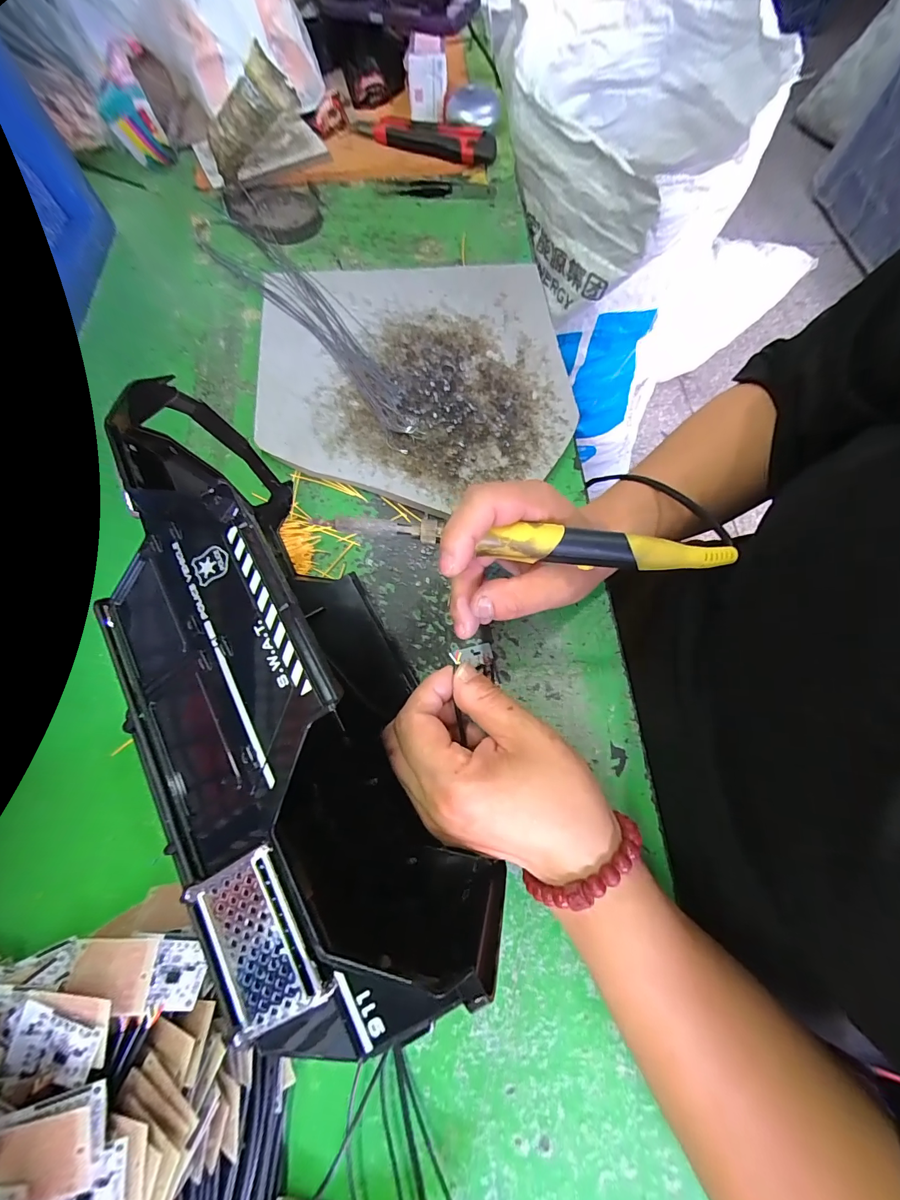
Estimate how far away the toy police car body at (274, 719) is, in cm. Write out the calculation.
Edge pixels: (156, 380), (399, 1047)
True size parallel to the image plane ≈ 36.1 cm
Apparent size = √((399 - 156)² + (1047 - 380)²) = 710 px
Focal length ≈ 420 px
Distance from the camera = focal length × true size / apparent size = 420 × 36.1 / 710 = 21.4 cm
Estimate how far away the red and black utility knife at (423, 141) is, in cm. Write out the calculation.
Edge pixels: (353, 123), (497, 152)
True size parallel to the image plane ≈ 16.1 cm
Apparent size = √((497 - 353)² + (152 - 123)²) = 147 px
Distance from the camera = focal length × true size / apparent size = 420 × 16.1 / 147 = 46.0 cm
